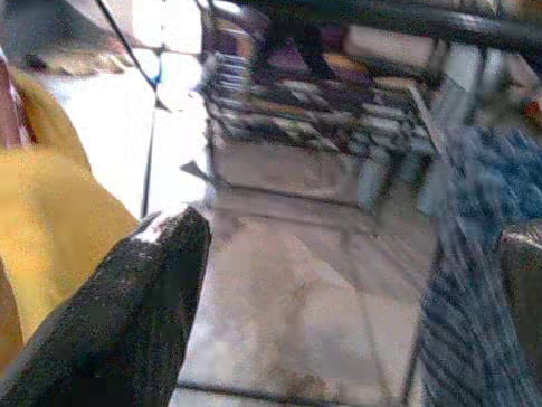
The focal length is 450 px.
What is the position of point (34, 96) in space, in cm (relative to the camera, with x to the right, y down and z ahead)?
(-14.6, -6.6, 29.1)

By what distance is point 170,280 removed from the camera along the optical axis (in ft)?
0.254

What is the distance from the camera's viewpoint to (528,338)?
0.278 ft

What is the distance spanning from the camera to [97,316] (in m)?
0.063

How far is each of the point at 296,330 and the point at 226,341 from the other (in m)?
0.167

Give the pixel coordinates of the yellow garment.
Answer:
(26,207)

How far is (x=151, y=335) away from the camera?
7.0cm

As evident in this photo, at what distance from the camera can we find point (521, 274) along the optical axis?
87 mm

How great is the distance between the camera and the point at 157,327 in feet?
0.235

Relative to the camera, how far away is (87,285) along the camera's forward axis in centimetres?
6.9

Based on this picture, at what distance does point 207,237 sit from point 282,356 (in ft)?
3.126

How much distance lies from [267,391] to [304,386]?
0.081 m

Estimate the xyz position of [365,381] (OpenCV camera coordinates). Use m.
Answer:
(0.204, 0.384, 0.953)

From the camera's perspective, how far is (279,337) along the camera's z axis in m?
1.037
